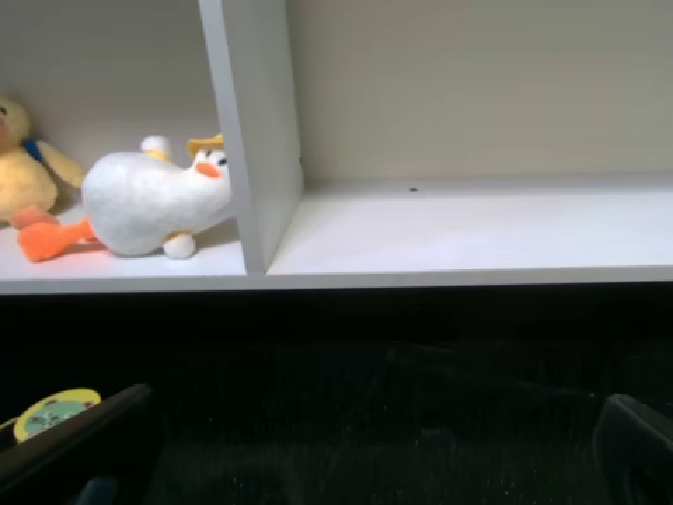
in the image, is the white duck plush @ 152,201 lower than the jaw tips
No.
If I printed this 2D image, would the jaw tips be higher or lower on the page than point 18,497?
Higher.
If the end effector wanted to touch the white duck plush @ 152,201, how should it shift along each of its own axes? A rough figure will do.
Left: 169 mm, then down: 48 mm, then forward: 234 mm.
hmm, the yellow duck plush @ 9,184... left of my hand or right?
Left.
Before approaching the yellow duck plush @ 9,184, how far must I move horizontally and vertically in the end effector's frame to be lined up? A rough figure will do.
Left: 318 mm, then down: 54 mm.
